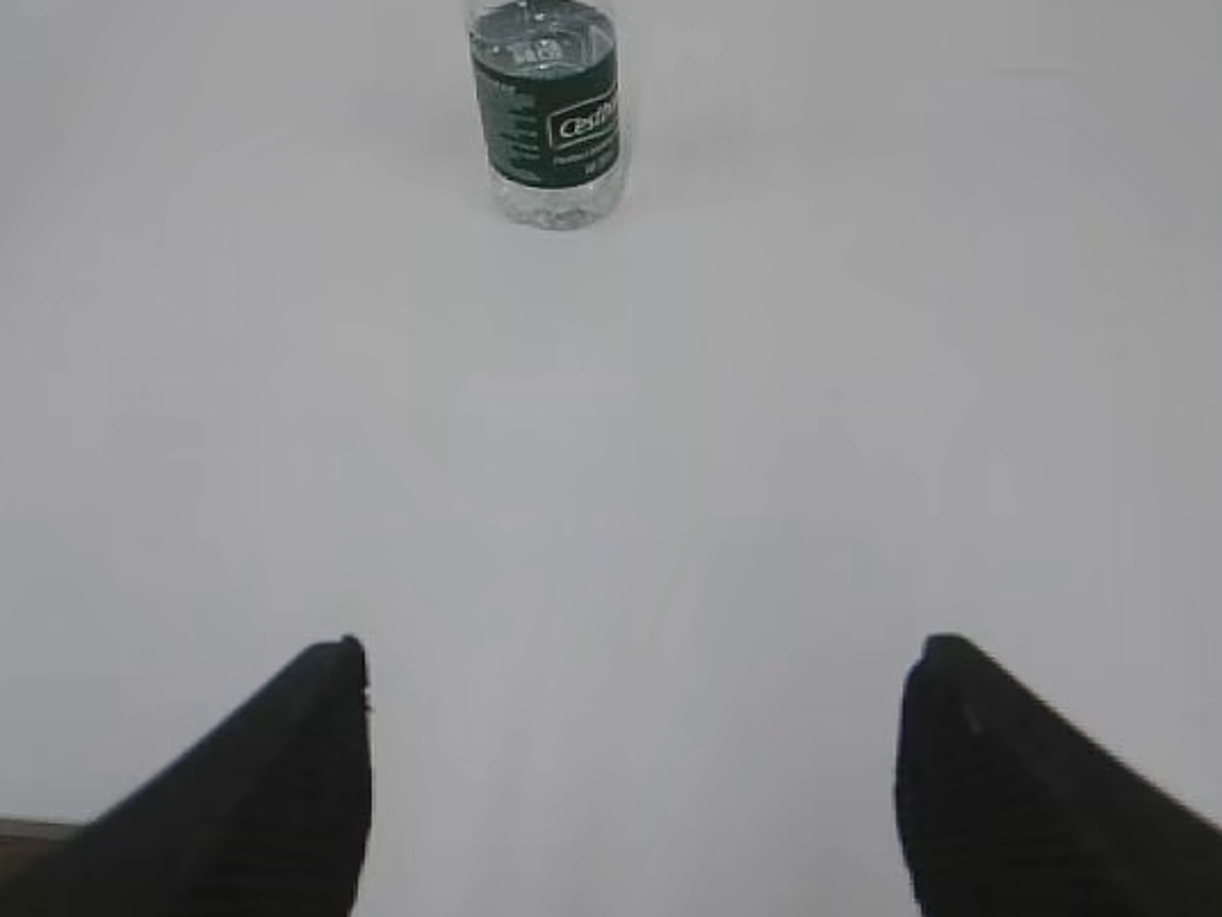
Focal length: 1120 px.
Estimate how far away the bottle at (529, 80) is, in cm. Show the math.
True span ≈ 5.8 cm
Opposite edges: (475, 87), (618, 69)
Span in the image = sqrt((618 - 475)^2 + (87 - 69)^2) = 144 px
Depth = focal length * true span / span in the image = 1120 * 5.8 / 144 = 45.1 cm
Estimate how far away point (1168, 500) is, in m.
0.404
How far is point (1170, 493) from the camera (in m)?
0.406
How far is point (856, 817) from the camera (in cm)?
33.8
